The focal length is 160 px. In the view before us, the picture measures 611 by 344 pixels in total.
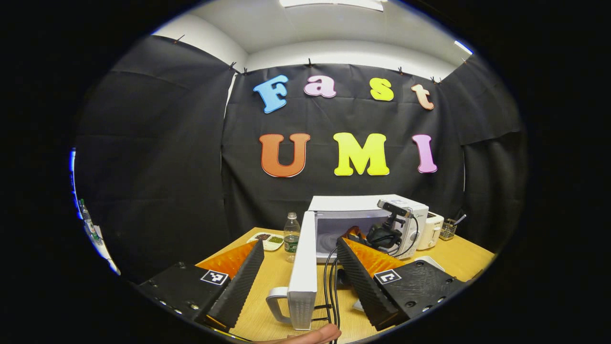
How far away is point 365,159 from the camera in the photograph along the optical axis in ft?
2.738

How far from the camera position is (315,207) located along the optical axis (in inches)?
17.70

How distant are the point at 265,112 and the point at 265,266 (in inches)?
37.55

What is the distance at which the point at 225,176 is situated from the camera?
2.777 ft

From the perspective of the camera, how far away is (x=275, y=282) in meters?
0.332

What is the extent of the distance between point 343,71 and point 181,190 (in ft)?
4.503

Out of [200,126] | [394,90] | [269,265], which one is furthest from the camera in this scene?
[394,90]

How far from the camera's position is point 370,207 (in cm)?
40.7

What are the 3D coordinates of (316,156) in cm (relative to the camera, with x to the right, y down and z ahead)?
(7.0, -11.0, 86.4)

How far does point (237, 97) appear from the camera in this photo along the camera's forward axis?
2.868 ft

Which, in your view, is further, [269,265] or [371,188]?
[371,188]

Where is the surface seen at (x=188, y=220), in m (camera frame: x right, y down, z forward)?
(-0.620, 0.280, 0.610)

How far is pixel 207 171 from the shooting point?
740 mm

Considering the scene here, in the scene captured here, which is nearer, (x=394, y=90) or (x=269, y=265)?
(x=269, y=265)

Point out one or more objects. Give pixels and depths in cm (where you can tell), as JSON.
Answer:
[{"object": "microwave oven", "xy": [368, 224]}, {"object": "table", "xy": [267, 279], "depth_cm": 34.6}]

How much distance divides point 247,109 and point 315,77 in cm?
55.4

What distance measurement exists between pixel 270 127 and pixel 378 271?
3.088ft

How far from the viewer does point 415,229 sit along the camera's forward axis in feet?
1.175
